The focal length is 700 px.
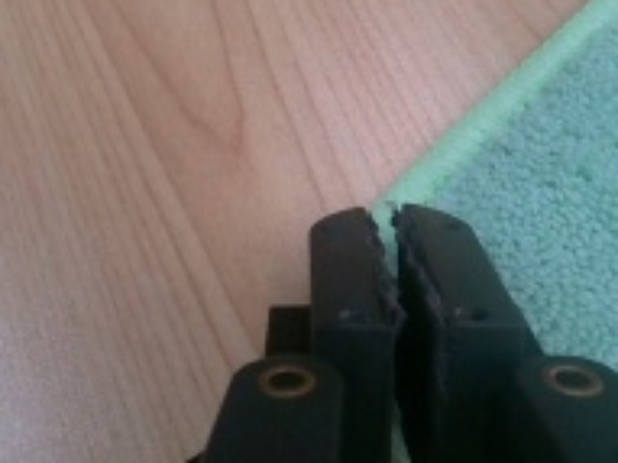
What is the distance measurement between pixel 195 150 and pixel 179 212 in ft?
0.040

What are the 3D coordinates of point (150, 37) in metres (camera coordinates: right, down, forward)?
(-0.031, -0.038, 0.138)

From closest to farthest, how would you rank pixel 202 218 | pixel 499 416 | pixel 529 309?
pixel 499 416 → pixel 529 309 → pixel 202 218

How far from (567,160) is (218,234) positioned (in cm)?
6.3

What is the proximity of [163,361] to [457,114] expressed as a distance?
0.067 metres

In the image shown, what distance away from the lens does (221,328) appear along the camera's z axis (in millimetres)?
115

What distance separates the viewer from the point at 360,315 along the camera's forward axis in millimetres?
76

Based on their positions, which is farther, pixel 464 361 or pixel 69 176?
pixel 69 176

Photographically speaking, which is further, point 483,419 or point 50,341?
point 50,341

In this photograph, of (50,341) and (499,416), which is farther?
(50,341)

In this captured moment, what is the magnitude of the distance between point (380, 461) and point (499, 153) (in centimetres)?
6.6

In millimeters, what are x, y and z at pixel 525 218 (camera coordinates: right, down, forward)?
(35, -2, 112)

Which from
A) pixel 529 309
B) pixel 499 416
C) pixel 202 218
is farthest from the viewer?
pixel 202 218

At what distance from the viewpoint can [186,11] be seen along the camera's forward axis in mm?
140

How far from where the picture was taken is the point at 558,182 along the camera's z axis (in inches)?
4.78

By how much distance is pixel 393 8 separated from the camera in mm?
137

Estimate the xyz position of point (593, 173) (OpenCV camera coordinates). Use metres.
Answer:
(0.050, -0.010, 0.122)

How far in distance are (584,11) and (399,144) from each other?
0.151ft

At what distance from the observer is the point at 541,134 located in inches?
4.92

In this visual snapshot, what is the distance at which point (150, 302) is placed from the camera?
118 mm

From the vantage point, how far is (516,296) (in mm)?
97

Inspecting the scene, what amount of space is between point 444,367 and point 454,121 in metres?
0.063

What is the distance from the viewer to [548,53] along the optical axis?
0.131 meters
